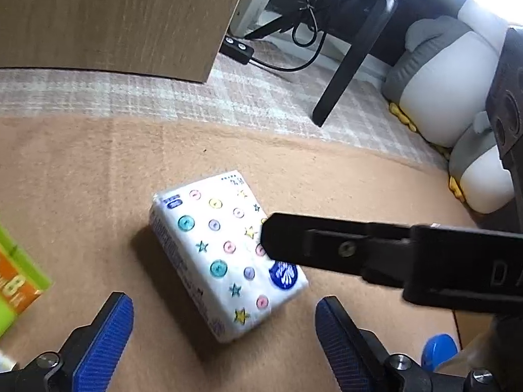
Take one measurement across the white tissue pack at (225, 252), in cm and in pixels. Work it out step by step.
Actual span ≈ 7.5 cm
Endpoints: (182, 185), (267, 317)
Span in the image = sqrt((267 - 182)^2 + (317 - 185)^2) = 157 px
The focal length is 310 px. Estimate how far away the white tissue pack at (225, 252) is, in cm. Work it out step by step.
Depth = focal length * actual span / span in the image = 310 * 7.5 / 157 = 14.8 cm
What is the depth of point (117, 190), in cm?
16.9
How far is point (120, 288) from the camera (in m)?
0.144
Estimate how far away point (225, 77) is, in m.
0.264
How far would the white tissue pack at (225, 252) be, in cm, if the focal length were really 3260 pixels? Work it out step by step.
Depth = focal length * actual span / span in the image = 3260 * 7.5 / 157 = 155.7 cm
